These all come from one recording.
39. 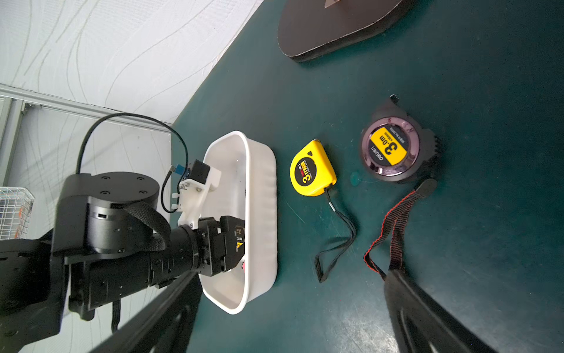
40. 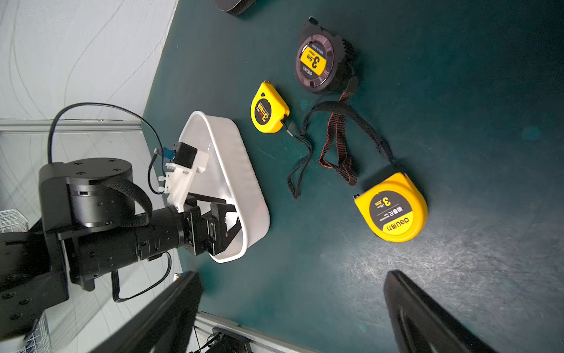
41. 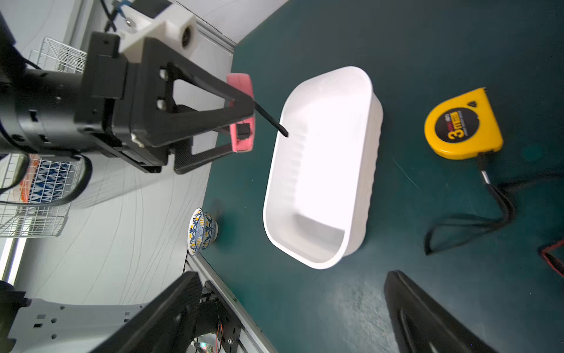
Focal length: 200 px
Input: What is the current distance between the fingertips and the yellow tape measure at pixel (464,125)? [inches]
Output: 8.7
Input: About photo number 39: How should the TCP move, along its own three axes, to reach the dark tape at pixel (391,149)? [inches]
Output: right: 3.5, then up: 1.1, then forward: 4.0
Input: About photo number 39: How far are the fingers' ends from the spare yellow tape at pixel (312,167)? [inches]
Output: 6.5
